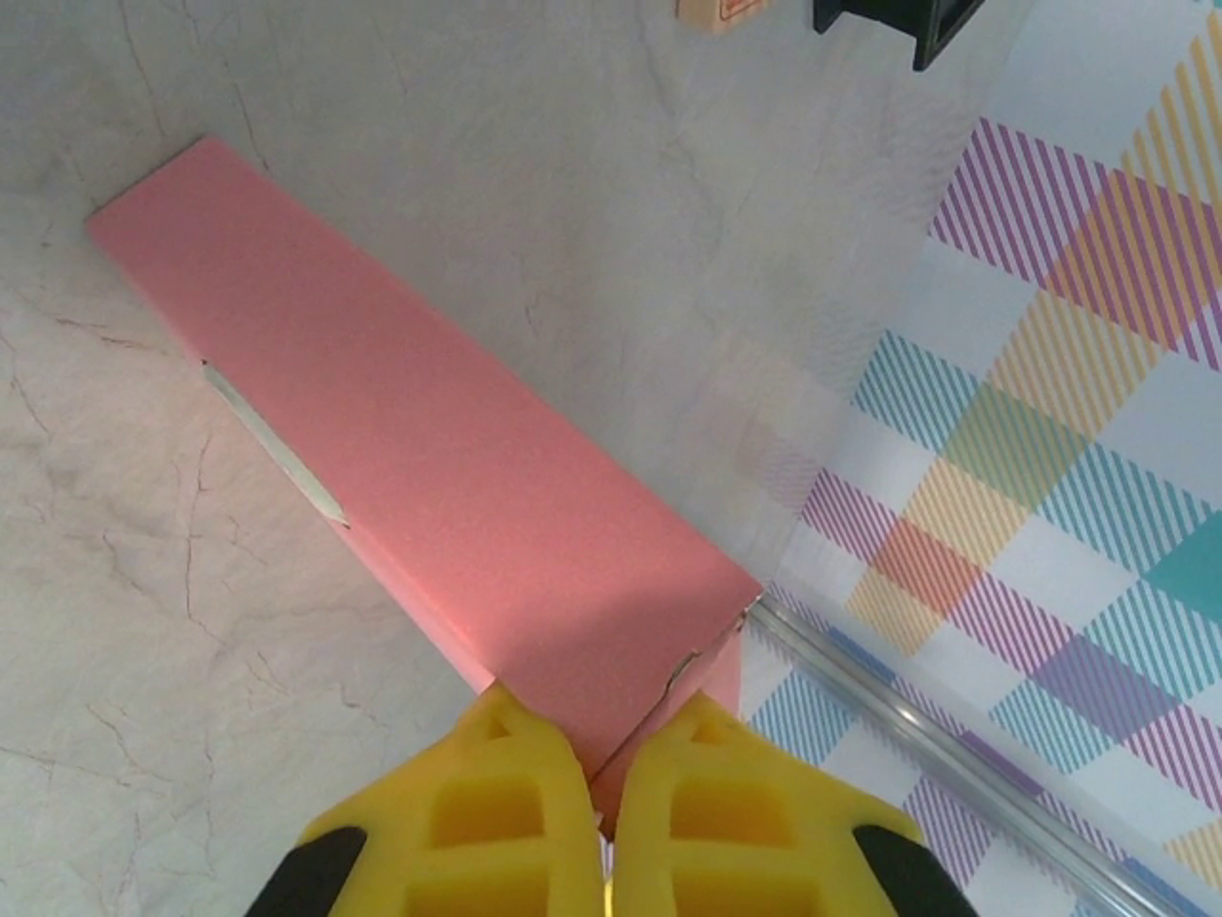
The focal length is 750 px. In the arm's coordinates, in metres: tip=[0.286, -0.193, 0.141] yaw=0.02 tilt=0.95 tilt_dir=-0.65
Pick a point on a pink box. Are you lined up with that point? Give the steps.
Pink box: at (421, 459)
Going straight down, the gripper lands at: (115, 284)
Gap right in the picture ≈ 0.008 m
Gap up in the picture ≈ 0.017 m (measured in the arm's xy plane; from this camera angle, the point appears below the landing spot)
Picture right, in the arm's axes = (cos(yaw), sin(yaw)) = (cos(0.02), sin(0.02)) = (1.000, 0.020)
Picture up, in the arm's axes = (-sin(yaw), cos(yaw)) = (-0.020, 1.000)
Move = gap right × picture right + gap up × picture up = 0.008 × (1.000, 0.020) + 0.017 × (-0.020, 1.000) = (0.008, 0.017) m
Target = tip + move = (0.286, -0.193) + (0.008, 0.017) = (0.294, -0.176) m
Length of the move = √(0.008² + 0.017²) = 0.019 m
Lined up (within 0.02 m)? 0.019 < 0.02, so yes
